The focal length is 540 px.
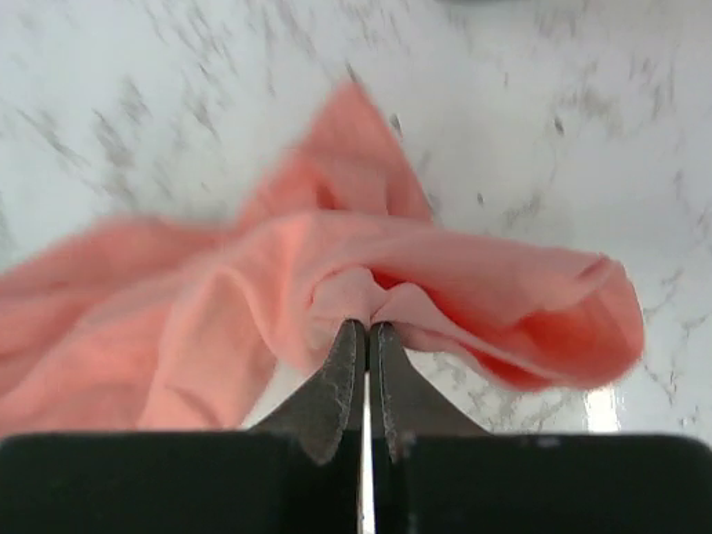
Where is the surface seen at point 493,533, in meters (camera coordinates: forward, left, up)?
(0.030, -0.008, -0.015)

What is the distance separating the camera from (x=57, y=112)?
56.1cm

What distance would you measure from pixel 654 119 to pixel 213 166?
366 mm

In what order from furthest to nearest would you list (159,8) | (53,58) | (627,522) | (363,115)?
(53,58) > (159,8) > (363,115) > (627,522)

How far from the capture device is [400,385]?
0.316 feet

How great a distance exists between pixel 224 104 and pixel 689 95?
381mm

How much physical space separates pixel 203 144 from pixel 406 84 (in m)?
0.195

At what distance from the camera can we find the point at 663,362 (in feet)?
1.207

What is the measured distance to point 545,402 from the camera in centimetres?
39.1

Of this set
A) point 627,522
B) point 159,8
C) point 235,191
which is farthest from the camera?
point 159,8

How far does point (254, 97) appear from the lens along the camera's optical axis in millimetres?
487

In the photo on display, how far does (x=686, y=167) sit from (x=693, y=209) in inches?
1.19

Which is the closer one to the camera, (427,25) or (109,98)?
(427,25)

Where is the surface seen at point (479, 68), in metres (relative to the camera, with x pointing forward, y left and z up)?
(0.423, -0.099, 0.158)

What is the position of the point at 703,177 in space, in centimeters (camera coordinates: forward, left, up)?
(36.7, -24.5, 6.3)

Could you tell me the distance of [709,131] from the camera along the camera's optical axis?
14.47 inches

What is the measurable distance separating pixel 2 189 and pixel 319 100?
0.365 metres

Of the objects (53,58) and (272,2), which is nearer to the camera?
(272,2)

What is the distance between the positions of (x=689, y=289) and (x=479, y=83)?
8.56 inches

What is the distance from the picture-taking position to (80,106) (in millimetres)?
551

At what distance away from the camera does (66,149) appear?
21.77 inches

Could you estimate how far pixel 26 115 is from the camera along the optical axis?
1.884ft

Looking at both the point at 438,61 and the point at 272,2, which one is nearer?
the point at 438,61
